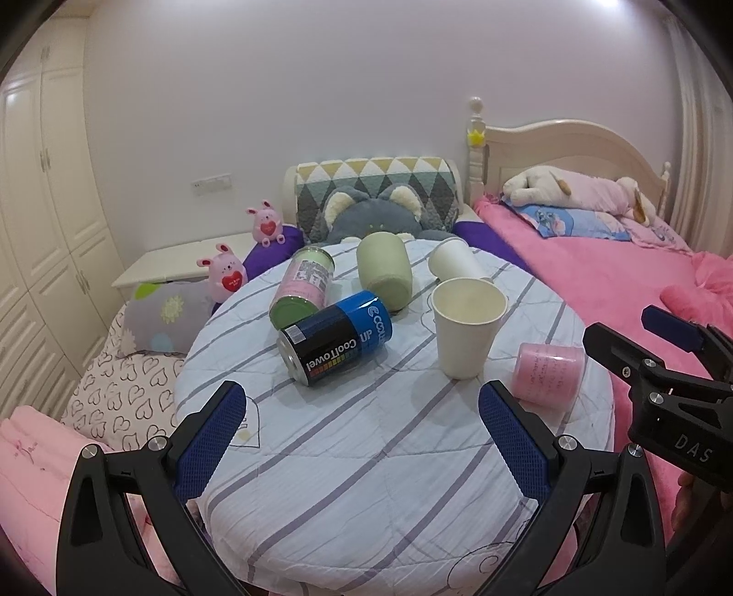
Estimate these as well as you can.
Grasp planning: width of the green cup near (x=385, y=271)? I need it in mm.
About 70 mm.

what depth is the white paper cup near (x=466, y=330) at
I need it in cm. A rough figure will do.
About 23 cm.

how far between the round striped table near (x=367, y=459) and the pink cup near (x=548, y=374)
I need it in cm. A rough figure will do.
About 18 cm.

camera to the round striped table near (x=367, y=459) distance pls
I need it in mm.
About 212 mm.

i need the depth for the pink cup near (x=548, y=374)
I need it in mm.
About 205 mm.

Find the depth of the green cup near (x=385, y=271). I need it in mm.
About 355 mm.

